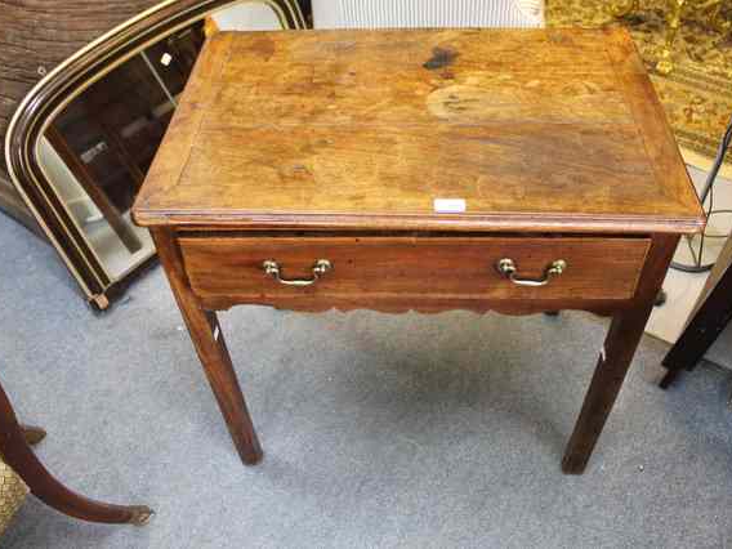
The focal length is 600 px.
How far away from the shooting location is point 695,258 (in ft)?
5.43

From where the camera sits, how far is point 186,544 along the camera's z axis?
1.23 meters

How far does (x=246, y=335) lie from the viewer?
159 centimetres

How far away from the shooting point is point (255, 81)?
1035 mm

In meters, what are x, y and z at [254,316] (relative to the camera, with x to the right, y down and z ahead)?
(-0.30, 0.11, 1.63)

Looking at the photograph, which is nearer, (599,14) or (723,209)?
(723,209)

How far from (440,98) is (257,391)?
33.6 inches

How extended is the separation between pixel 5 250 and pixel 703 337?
1983mm

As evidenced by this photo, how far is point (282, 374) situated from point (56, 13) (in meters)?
0.97

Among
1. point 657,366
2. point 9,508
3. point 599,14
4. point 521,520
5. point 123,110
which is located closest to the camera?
point 9,508

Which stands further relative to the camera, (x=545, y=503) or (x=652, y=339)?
(x=652, y=339)

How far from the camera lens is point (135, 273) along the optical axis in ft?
5.69

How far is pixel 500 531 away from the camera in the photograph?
1204 millimetres

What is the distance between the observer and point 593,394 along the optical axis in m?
1.05

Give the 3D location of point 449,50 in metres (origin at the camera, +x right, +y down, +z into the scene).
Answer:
(0.15, -0.40, 1.07)

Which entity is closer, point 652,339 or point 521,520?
point 521,520

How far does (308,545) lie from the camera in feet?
3.98

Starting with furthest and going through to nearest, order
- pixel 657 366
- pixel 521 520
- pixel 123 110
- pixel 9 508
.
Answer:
pixel 123 110
pixel 657 366
pixel 521 520
pixel 9 508

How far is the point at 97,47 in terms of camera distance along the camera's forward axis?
1.35 m

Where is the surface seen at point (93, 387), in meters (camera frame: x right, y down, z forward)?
(-0.69, 0.28, 1.52)

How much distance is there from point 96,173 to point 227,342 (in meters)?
0.69

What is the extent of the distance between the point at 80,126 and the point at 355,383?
41.3 inches

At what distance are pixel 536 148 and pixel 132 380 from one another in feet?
3.78
